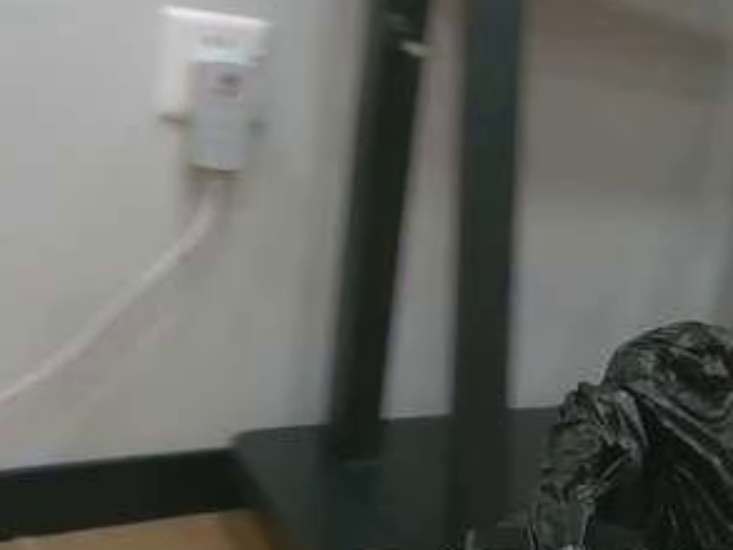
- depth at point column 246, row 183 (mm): 851
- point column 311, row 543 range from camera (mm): 690
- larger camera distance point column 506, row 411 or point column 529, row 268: point column 529, row 268
